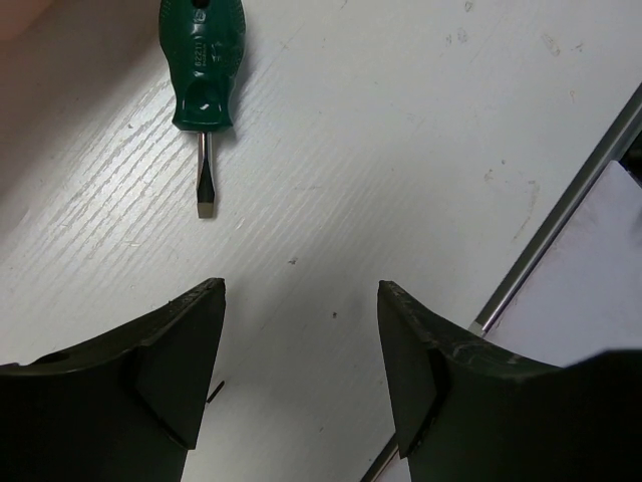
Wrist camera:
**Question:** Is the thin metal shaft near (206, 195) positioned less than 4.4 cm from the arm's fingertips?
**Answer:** Nope

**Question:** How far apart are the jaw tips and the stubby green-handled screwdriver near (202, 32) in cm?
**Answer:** Approx. 10.4 cm

